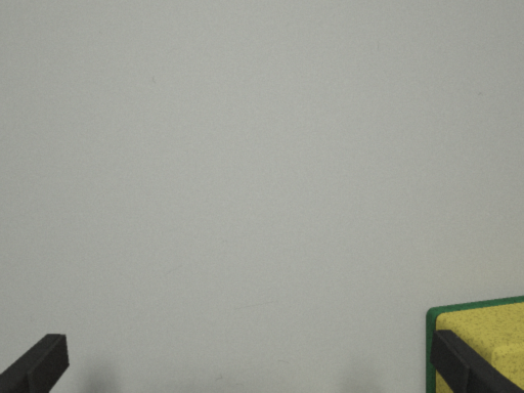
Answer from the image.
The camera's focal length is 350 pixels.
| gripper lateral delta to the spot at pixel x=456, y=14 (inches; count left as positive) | -4 |
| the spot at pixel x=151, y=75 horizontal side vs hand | left |
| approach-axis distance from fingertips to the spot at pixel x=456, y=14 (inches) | 3 |
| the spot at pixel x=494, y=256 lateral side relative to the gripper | right |
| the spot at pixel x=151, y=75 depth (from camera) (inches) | 5 |
